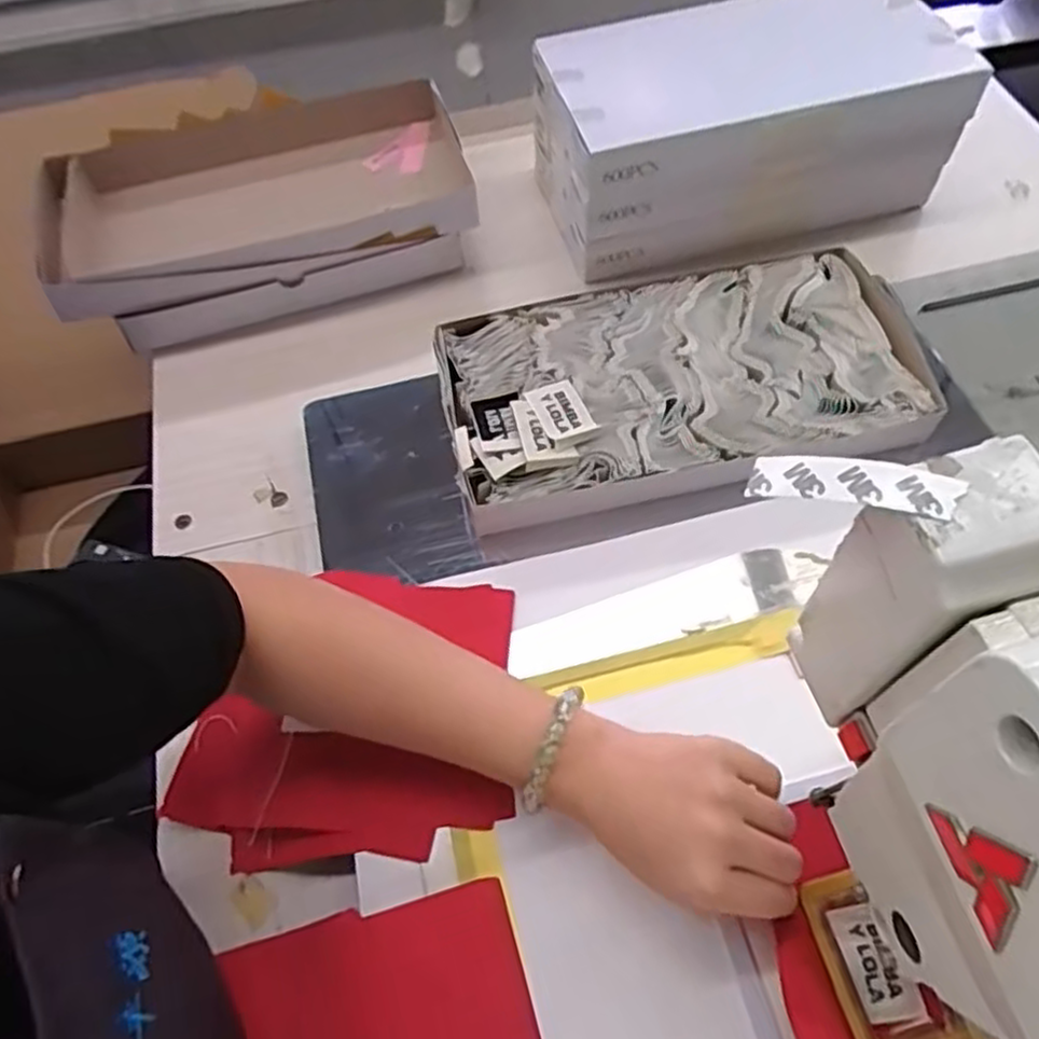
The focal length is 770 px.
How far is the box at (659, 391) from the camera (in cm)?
53.2
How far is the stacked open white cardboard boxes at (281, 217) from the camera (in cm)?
65.2
